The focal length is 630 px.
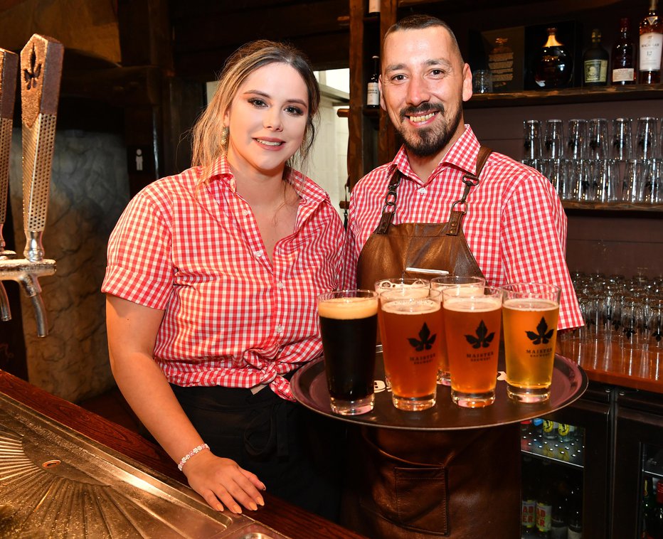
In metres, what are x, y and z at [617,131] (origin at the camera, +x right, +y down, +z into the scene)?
(1.30, -0.63, 2.88)

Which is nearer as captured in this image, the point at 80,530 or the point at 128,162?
the point at 80,530

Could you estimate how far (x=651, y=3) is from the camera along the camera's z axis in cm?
271

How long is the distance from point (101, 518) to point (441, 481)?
83cm

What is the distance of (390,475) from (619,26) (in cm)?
228

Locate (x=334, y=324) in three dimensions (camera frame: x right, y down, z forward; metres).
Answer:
(0.01, 0.10, 1.11)

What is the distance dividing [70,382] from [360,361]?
14.4ft

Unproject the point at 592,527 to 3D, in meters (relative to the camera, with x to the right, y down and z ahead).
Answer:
(1.02, 1.01, 2.46)

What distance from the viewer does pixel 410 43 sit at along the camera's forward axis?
5.95 feet

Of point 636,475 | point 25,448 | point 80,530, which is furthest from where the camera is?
point 636,475

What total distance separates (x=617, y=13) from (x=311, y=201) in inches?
83.1

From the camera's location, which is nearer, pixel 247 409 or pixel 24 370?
pixel 247 409

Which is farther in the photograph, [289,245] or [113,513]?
[289,245]

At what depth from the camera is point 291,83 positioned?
1.67 m

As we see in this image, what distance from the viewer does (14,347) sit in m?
4.49

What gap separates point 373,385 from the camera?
1.14 meters

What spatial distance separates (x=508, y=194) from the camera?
1662 mm

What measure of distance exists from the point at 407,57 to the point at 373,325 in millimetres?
999

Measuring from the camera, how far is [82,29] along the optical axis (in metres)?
4.73

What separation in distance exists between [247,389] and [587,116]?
239 centimetres

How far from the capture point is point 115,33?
468 centimetres

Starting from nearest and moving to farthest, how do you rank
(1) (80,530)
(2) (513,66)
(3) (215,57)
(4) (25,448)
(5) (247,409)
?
(1) (80,530), (4) (25,448), (5) (247,409), (2) (513,66), (3) (215,57)

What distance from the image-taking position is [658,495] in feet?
8.11
